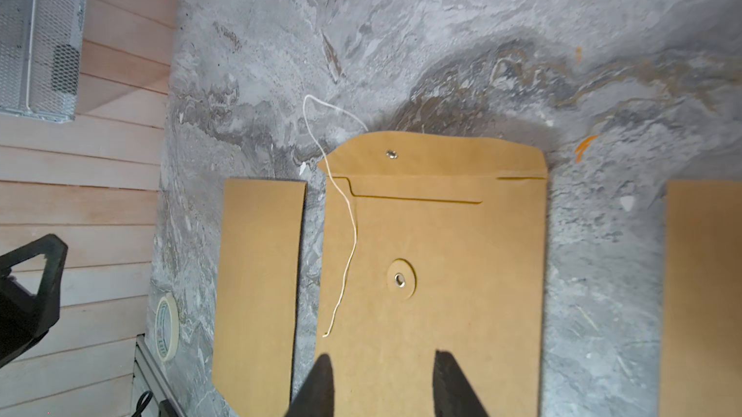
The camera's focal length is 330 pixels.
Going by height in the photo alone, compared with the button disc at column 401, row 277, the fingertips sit lower.
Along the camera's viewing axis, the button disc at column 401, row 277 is 8.4 inches out.
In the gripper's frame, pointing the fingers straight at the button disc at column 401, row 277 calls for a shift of 0.3 inches right and 2.3 inches down.
